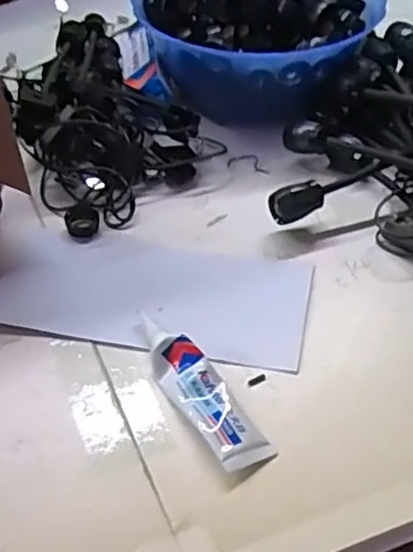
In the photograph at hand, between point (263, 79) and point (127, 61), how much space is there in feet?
0.595

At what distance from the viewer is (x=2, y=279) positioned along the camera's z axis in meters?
0.524

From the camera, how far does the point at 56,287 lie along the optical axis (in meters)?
0.515

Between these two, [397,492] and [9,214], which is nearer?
[397,492]

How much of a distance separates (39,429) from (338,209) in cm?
32.5

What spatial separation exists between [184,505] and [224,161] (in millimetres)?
358

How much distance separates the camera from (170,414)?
41.6 centimetres

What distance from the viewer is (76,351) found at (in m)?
0.459

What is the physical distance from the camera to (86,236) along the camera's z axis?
0.558 metres

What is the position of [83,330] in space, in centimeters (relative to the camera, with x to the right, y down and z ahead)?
(-9.1, 4.2, 48.0)

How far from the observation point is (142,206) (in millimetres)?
582

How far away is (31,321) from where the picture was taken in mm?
493

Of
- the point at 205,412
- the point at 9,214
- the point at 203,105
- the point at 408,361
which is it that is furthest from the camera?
the point at 203,105

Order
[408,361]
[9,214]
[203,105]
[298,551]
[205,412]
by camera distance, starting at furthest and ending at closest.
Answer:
[203,105]
[9,214]
[408,361]
[205,412]
[298,551]

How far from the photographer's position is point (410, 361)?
0.454 meters

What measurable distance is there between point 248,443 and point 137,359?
0.362ft

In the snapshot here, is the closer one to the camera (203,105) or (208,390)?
(208,390)

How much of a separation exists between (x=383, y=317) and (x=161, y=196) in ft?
0.742

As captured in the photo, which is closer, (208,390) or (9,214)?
(208,390)

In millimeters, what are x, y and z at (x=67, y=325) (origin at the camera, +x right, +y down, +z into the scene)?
(-104, 39, 485)

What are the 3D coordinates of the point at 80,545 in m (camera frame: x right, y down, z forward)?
(-0.072, 0.154, 0.350)

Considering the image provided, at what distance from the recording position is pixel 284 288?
20.05 inches

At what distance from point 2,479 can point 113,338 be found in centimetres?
13.5
